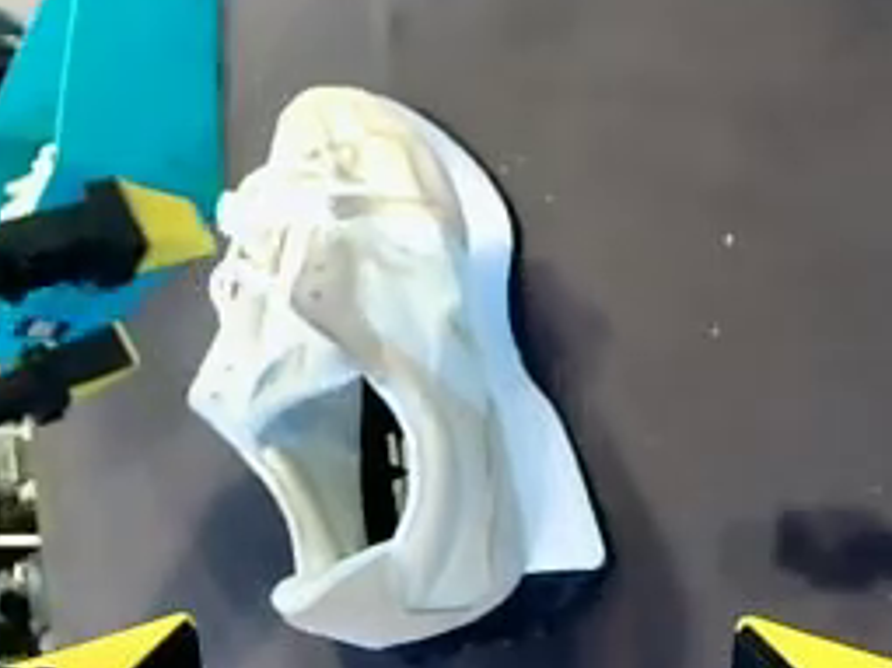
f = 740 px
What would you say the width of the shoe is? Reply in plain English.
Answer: The span of the shoe from edge to edge is 5.4 inches.
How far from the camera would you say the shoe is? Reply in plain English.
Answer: In this image, the depth of the shoe is roughly 10.0 inches.
